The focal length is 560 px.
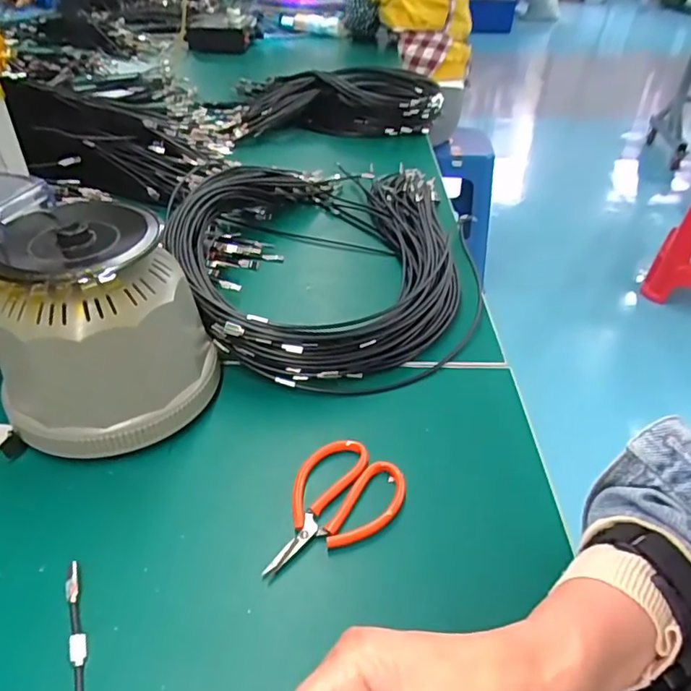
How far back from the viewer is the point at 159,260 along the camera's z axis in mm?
403

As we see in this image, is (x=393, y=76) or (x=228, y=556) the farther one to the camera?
(x=393, y=76)

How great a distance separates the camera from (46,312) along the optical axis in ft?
1.174

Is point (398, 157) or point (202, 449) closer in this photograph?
point (202, 449)

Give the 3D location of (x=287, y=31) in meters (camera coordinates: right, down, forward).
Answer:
(-0.185, -0.999, 1.768)

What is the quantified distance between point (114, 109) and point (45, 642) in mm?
757

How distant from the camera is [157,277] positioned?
0.394 metres

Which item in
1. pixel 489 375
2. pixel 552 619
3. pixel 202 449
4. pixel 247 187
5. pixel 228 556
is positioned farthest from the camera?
pixel 247 187

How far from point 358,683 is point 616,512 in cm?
19.8

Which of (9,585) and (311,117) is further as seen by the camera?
(311,117)

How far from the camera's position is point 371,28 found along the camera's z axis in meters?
1.712

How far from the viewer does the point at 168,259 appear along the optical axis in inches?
16.21

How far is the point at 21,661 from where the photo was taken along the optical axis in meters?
0.303

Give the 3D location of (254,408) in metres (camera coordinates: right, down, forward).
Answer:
(-0.075, 0.052, 0.460)

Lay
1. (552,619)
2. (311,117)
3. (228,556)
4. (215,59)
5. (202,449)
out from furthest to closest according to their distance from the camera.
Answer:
(215,59), (311,117), (202,449), (228,556), (552,619)

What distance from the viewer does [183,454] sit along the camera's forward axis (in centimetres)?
42.2

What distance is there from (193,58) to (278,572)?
58.47 inches

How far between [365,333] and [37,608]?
294mm

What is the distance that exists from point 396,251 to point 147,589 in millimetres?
440

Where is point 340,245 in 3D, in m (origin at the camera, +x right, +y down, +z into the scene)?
(-0.006, -0.121, 0.673)

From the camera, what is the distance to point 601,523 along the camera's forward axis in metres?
0.324

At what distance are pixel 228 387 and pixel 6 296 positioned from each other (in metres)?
0.177

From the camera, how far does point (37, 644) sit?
0.309 metres
